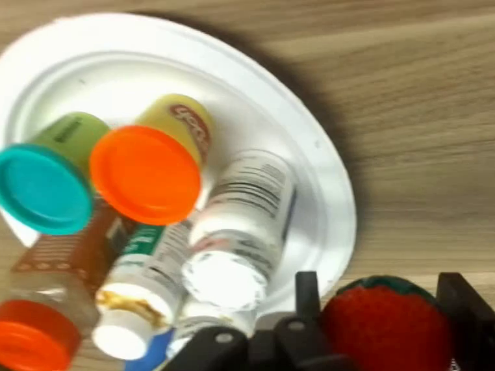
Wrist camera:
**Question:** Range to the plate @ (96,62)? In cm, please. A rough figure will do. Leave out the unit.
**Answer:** 23

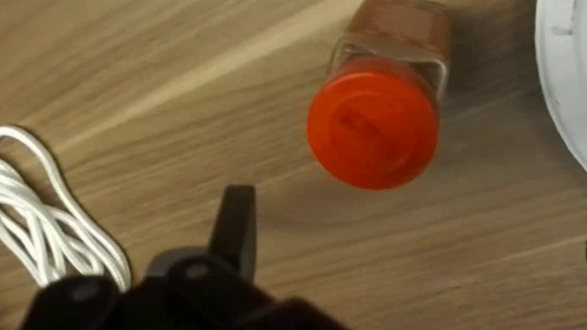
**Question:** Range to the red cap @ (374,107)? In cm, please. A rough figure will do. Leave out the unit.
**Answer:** 20

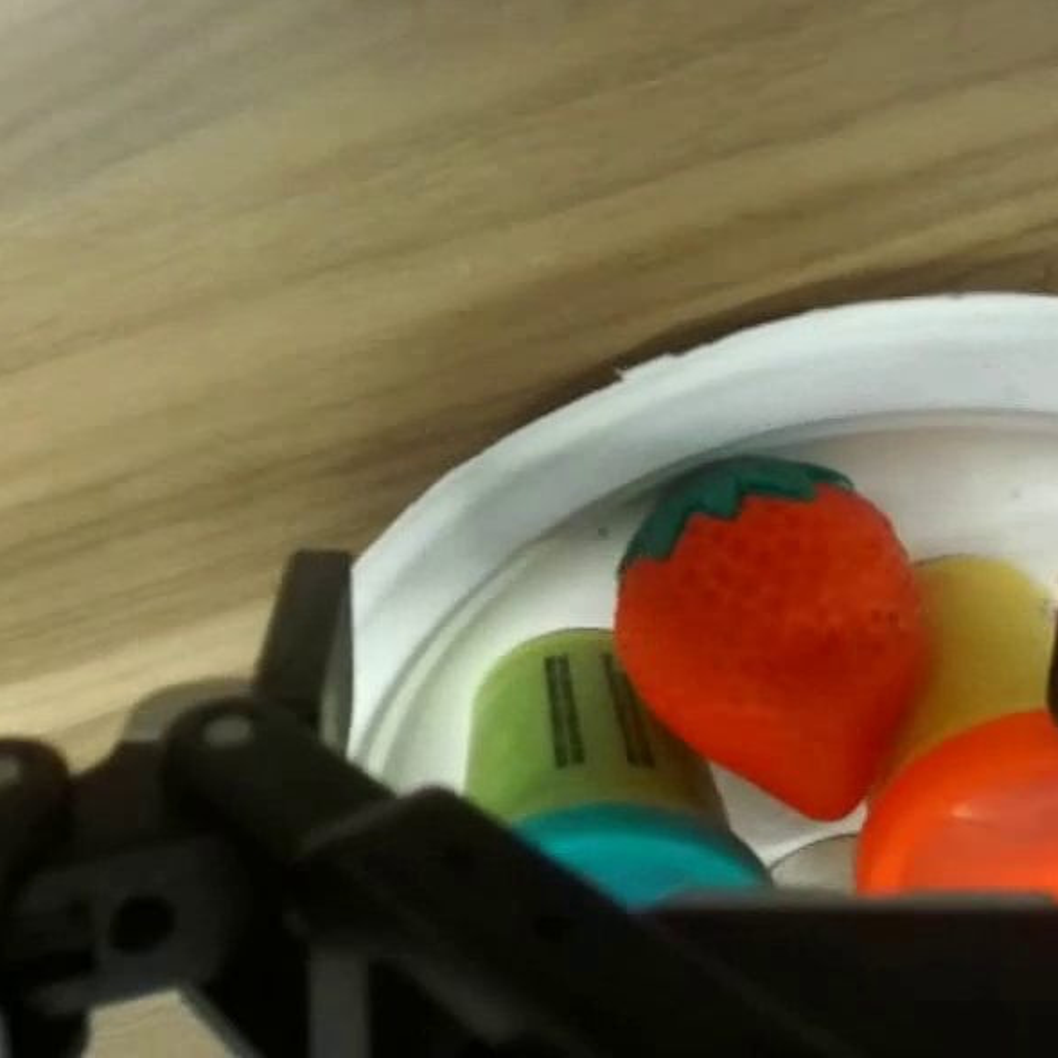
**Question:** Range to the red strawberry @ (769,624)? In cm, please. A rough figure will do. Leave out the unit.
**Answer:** 17

